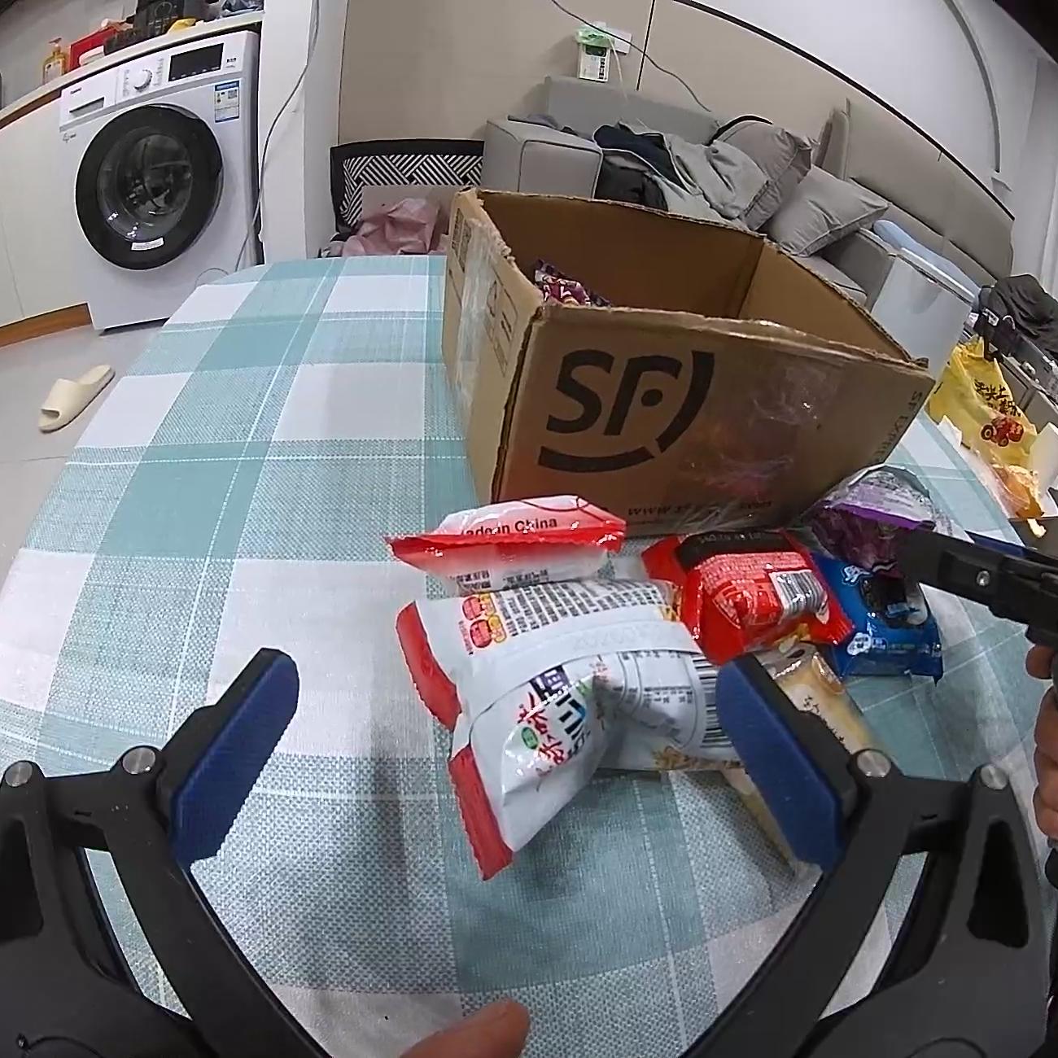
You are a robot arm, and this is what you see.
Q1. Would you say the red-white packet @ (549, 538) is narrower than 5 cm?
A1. yes

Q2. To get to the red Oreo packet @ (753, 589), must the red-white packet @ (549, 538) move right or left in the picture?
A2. right

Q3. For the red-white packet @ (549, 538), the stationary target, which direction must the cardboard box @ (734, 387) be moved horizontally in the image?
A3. left

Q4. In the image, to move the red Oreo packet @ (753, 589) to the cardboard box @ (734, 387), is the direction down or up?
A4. up

